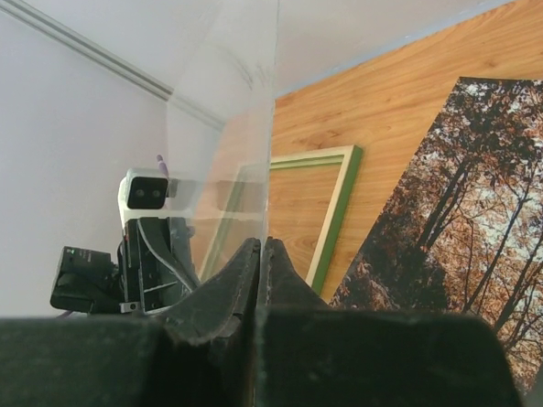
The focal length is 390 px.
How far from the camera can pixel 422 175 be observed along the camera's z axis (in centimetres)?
45.7

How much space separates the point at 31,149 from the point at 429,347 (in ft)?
3.23

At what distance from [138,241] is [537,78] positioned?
0.46 m

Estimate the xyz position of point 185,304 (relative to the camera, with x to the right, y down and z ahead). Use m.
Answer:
(-0.018, 0.022, 0.085)

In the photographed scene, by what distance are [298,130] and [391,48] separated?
22.4 centimetres

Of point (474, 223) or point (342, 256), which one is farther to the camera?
point (342, 256)

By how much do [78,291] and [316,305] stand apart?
414mm

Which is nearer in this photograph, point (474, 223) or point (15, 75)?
point (474, 223)

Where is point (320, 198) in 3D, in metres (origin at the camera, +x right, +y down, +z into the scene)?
(0.078, -0.008, 0.625)

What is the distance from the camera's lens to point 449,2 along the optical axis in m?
0.52

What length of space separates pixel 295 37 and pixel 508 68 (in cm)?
35.5

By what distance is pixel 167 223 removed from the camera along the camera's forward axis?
0.42 metres

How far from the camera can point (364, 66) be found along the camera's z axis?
665 mm

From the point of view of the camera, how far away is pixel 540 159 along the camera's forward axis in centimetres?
34.0

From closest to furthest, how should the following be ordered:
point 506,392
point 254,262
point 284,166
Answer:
point 506,392 → point 254,262 → point 284,166

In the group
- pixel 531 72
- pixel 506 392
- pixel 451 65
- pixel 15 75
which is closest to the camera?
pixel 506 392

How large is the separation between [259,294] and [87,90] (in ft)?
3.19

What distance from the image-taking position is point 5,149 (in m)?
0.82

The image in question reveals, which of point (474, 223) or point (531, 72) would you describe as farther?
point (531, 72)

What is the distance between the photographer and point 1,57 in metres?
0.82

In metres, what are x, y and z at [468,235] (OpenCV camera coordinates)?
(0.190, 0.031, 0.377)

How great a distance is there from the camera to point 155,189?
0.43m

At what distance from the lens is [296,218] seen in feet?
2.16
